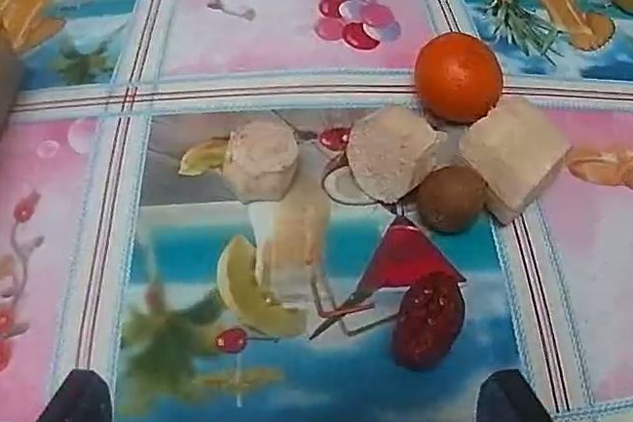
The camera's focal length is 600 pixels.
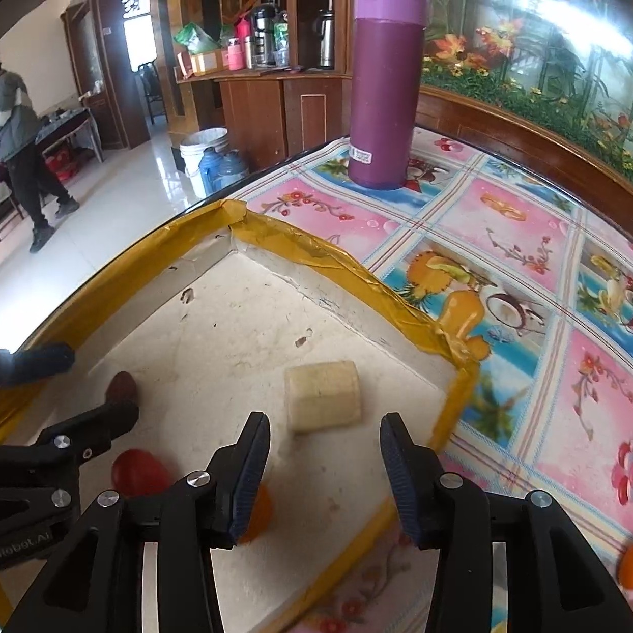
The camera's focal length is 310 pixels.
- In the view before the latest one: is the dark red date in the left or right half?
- right
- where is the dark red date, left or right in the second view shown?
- left
